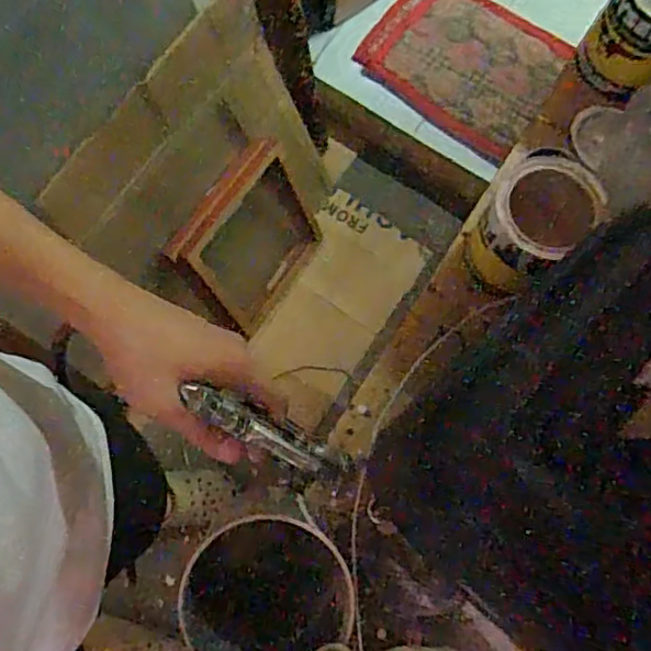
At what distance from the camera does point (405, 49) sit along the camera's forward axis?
4.902 feet

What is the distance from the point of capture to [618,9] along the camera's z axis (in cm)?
71.2

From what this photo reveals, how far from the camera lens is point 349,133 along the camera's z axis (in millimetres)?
1475

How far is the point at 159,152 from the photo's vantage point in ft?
3.484

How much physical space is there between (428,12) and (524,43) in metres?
0.232

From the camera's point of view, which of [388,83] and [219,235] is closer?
[219,235]

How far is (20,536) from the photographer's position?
0.372 meters

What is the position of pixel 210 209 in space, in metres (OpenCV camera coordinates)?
(-0.216, -0.219, 1.190)

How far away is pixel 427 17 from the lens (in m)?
1.503

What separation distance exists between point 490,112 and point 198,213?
2.343 ft

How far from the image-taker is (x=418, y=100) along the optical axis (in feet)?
4.842

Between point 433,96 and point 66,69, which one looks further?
point 433,96

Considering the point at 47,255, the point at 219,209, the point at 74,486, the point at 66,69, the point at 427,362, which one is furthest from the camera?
the point at 219,209

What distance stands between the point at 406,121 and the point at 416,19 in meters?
0.259

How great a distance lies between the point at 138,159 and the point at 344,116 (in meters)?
0.583

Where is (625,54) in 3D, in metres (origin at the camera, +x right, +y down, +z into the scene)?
(0.345, -0.314, 0.751)

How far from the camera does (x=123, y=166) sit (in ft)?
3.402

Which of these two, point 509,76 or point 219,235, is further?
point 509,76

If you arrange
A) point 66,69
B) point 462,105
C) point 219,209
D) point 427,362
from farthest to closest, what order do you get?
point 462,105 > point 219,209 > point 66,69 > point 427,362

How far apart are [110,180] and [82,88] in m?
0.153

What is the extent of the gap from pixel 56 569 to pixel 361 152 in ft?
4.045

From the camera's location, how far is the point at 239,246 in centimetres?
125.2

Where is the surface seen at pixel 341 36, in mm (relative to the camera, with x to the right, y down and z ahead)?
(38, -692, 1527)
